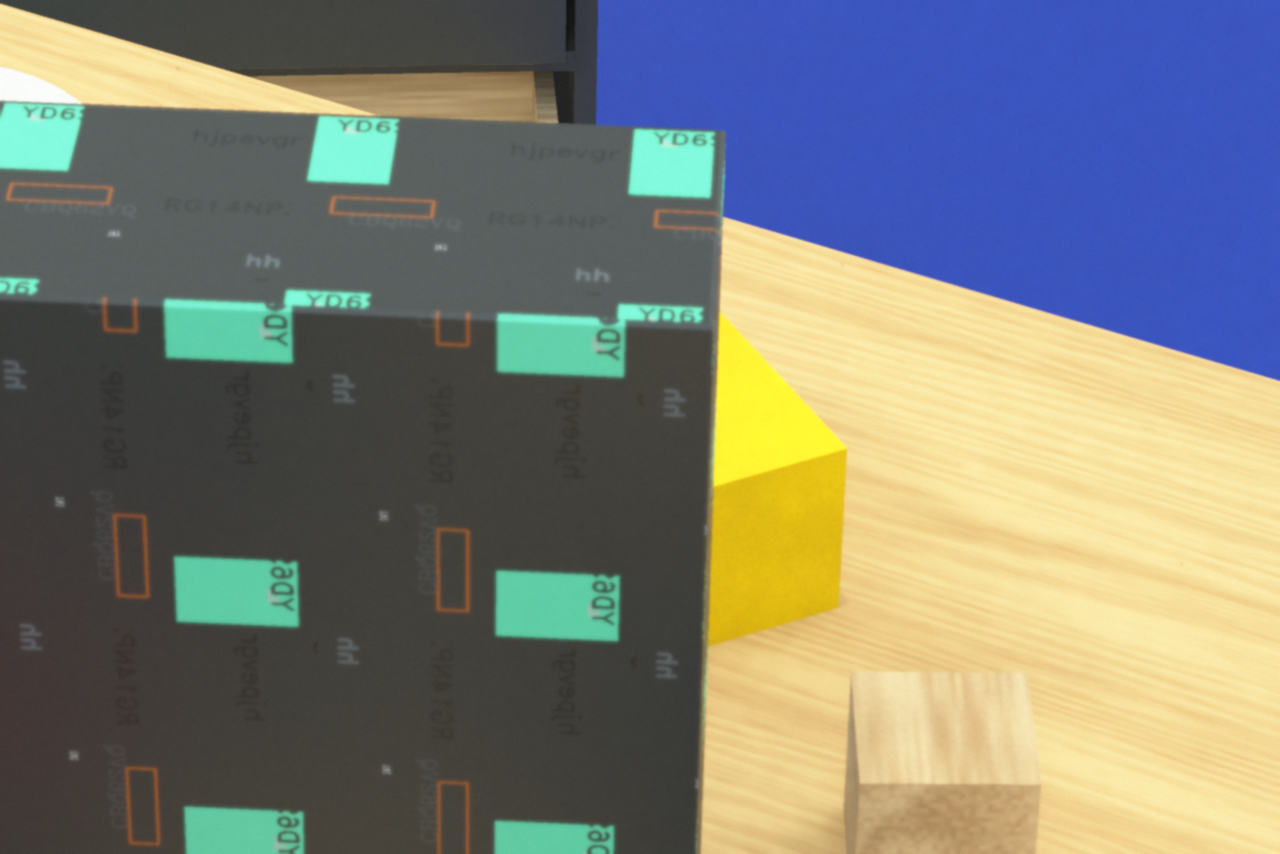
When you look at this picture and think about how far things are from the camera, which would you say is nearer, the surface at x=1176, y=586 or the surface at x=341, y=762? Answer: the surface at x=341, y=762
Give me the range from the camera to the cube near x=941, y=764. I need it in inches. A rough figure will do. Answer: 37 in
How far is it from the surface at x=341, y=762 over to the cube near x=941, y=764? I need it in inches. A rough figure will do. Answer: 6 in
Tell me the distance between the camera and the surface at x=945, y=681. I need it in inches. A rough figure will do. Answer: 38 in
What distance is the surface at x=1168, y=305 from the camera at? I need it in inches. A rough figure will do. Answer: 102 in
